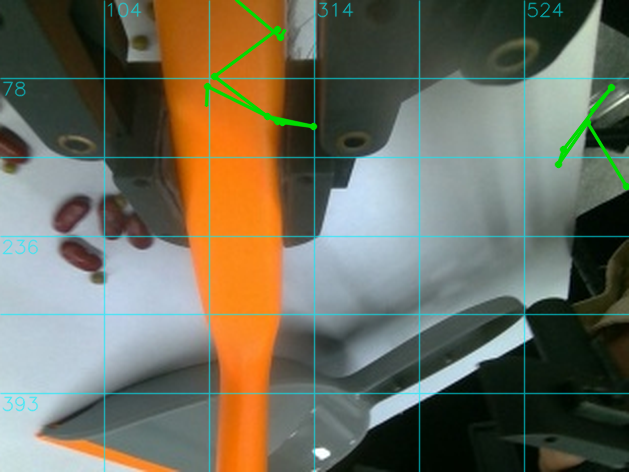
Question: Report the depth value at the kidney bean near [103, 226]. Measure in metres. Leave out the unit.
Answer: 0.148

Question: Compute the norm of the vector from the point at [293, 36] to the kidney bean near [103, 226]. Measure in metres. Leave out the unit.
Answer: 0.093

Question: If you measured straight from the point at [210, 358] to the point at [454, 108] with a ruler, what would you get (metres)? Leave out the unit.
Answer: 0.171

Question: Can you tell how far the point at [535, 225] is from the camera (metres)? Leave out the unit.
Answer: 0.270

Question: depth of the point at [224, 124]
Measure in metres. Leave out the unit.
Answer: 0.073

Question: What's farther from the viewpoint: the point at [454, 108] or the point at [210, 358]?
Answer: point at [210, 358]

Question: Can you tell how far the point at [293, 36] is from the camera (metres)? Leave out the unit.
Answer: 0.130

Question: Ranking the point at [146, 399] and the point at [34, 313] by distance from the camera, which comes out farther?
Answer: point at [146, 399]

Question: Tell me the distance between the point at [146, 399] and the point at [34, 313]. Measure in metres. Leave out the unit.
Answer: 0.071

